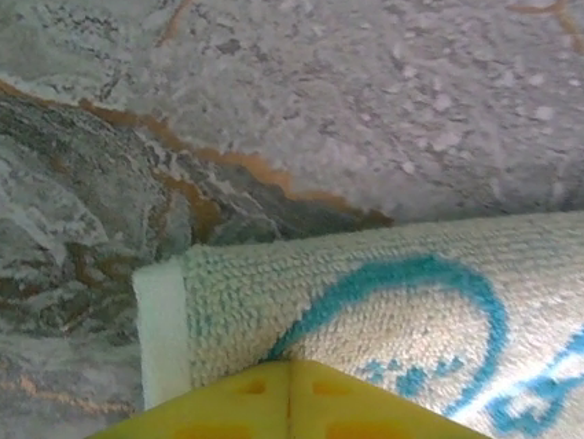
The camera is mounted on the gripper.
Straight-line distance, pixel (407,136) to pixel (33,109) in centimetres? 6.3 centimetres.
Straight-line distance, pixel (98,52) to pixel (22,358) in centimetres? 5.3 centimetres.
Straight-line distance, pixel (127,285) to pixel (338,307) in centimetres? 3.6 centimetres.
